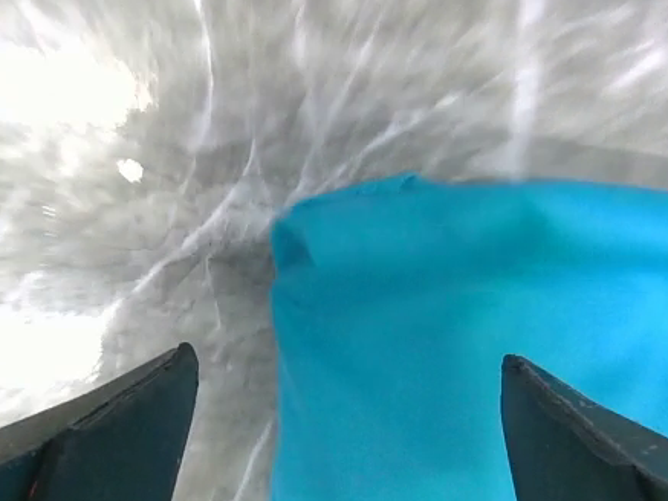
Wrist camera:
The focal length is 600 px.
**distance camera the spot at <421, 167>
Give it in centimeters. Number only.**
23.4

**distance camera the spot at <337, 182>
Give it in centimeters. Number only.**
22.8

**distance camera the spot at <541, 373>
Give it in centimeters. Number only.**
12.5

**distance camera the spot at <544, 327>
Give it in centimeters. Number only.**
22.9

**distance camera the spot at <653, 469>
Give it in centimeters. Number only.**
7.4

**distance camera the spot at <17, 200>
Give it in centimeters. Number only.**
20.3

